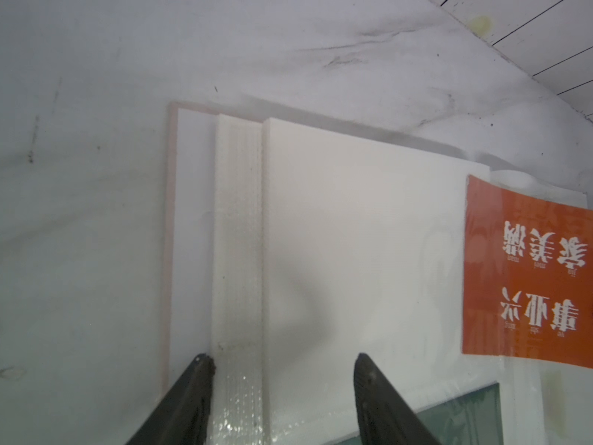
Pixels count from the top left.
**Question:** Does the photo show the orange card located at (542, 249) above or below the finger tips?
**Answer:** above

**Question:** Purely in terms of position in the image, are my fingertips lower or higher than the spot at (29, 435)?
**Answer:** higher

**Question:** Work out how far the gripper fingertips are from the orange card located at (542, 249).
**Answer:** 0.194 metres

